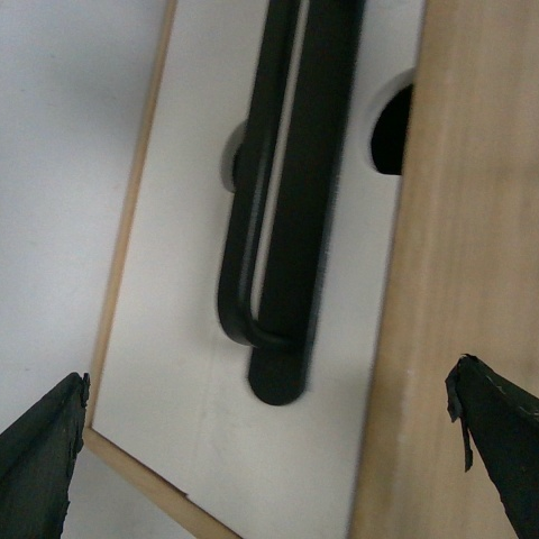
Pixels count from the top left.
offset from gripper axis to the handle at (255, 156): right: 0.7 centimeters, up: 2.4 centimeters
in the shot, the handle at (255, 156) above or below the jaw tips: above
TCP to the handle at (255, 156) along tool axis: 9.1 centimeters
